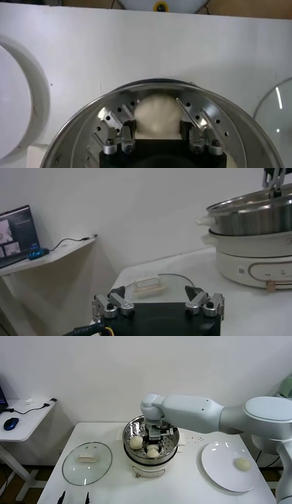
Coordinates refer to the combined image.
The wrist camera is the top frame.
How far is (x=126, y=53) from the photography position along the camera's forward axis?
39.2cm

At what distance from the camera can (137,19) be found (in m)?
0.388

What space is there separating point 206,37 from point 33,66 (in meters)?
0.431

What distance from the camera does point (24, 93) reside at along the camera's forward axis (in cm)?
38.9

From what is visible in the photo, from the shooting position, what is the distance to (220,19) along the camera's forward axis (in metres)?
0.384

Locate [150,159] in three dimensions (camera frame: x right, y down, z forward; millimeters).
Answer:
(4, 64, 133)

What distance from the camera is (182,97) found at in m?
0.262

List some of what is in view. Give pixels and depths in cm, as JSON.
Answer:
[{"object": "steamer", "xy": [90, 124], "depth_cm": 24.9}]

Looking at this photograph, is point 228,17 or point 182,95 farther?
point 228,17

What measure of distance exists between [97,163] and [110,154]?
5.45 inches

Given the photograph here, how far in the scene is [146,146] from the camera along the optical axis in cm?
15.4

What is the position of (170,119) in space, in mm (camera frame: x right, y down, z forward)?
(34, 50, 223)

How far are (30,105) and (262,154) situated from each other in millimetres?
464

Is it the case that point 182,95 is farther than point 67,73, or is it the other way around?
point 67,73

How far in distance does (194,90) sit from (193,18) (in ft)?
0.891

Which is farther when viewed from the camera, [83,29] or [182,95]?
[83,29]

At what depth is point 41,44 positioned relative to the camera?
395mm

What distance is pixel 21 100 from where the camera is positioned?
0.392 m
